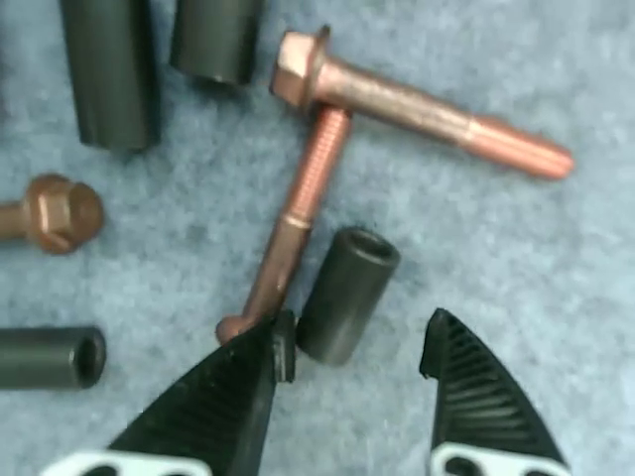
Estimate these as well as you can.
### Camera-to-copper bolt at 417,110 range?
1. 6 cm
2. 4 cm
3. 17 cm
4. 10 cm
4

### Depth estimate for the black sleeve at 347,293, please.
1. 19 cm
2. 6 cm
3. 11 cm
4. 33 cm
3

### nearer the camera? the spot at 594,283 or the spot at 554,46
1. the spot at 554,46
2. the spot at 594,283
1

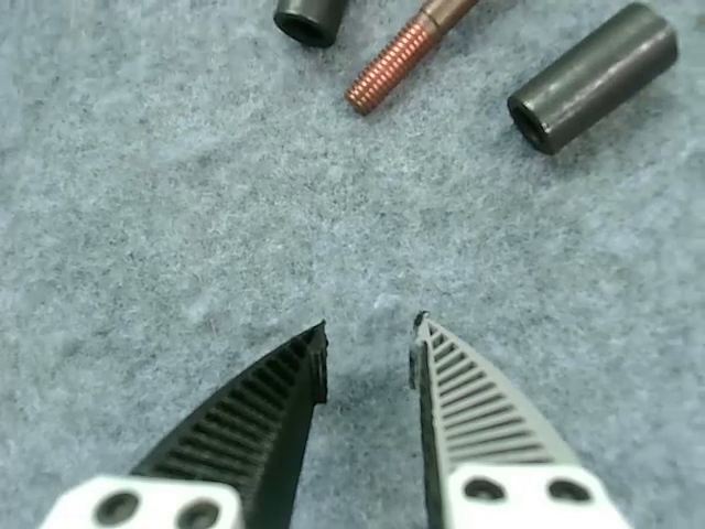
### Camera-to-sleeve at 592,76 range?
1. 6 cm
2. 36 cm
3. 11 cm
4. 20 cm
3

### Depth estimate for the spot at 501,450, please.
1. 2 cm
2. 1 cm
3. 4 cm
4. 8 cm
4

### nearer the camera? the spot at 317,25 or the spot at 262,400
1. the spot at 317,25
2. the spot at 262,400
2

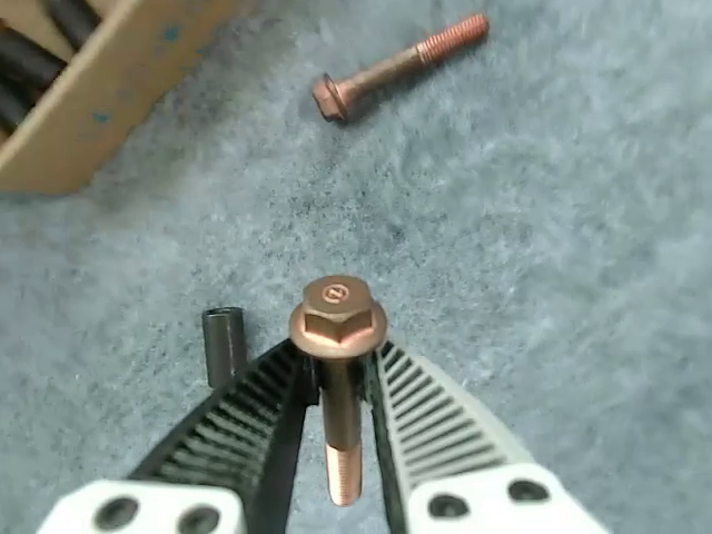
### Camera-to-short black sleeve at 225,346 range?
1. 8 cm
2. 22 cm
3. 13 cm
2

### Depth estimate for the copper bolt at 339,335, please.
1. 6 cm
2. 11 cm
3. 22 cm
2

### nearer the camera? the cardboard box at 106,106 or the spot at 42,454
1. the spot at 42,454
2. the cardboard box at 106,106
2

